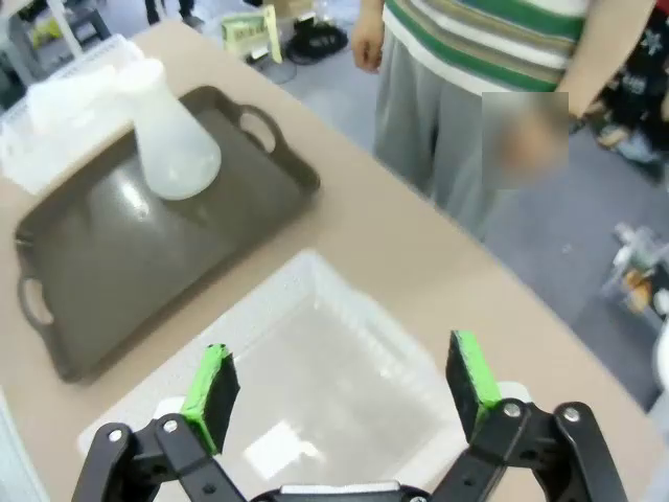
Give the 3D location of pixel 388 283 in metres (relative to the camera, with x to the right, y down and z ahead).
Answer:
(0.057, 0.026, 0.404)

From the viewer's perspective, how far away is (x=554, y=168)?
1.555m

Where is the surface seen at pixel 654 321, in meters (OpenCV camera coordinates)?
(1.332, 0.257, 1.158)

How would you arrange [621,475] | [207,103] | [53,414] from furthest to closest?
[207,103], [53,414], [621,475]

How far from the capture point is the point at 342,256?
42.0 cm

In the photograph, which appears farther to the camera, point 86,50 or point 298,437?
point 86,50

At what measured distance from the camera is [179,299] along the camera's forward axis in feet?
1.313

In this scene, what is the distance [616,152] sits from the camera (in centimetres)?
162.2

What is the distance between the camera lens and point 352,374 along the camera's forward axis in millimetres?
362

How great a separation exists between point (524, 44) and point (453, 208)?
1.344 ft

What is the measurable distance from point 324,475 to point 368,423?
6.7cm

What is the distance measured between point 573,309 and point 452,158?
998 millimetres

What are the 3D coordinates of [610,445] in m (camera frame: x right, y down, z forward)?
(0.311, 0.209, 0.309)

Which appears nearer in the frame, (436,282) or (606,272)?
(436,282)

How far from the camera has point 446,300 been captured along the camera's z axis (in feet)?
1.290

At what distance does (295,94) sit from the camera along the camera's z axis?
1744 mm

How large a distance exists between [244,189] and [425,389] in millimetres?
314

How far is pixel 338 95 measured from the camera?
173.5 centimetres

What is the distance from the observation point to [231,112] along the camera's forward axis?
19.91 inches

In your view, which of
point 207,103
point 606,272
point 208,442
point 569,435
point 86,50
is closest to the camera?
point 569,435

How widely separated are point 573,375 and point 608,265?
1.363m

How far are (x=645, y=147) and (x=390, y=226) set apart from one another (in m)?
1.982

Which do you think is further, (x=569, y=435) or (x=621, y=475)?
(x=621, y=475)
